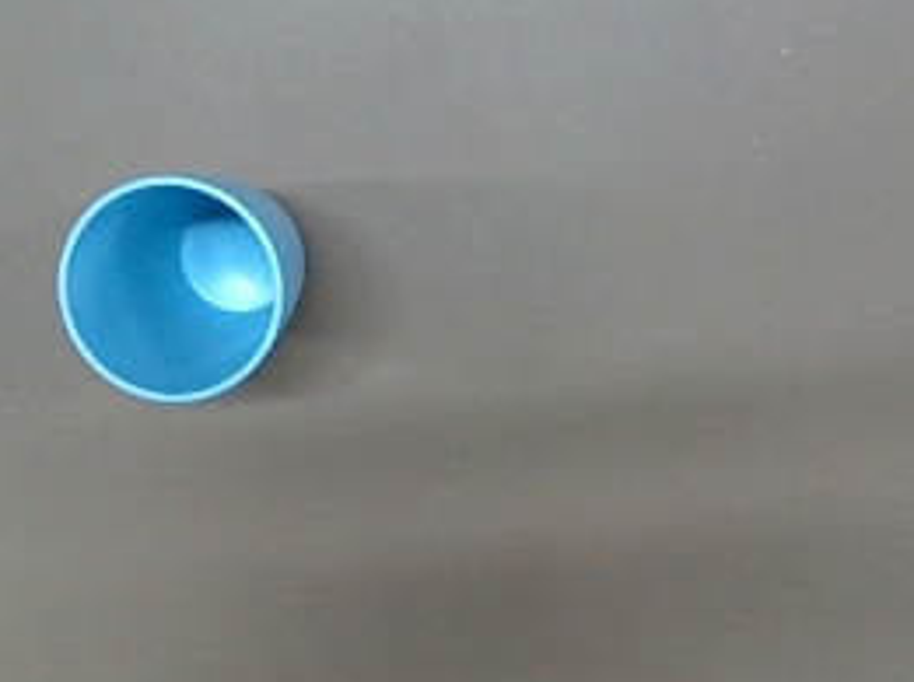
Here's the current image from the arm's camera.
object width the blue cup (inches): 3
range to the blue cup (inches): 22
